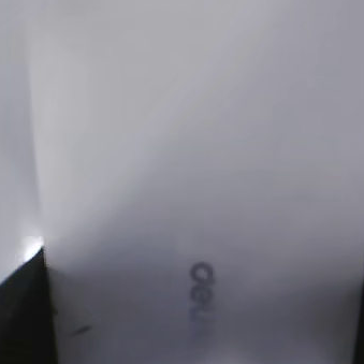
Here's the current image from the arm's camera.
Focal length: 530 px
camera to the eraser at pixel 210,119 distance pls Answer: approx. 9.4 cm
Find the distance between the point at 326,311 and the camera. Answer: approx. 10.4 cm
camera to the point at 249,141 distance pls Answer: approx. 9.5 cm
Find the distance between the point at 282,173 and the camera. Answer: approx. 9.6 cm
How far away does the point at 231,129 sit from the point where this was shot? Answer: approx. 9.4 cm
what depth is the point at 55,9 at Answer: approx. 9.1 cm
